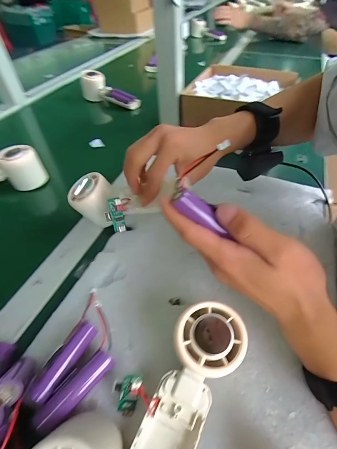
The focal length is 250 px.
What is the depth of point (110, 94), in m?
0.62
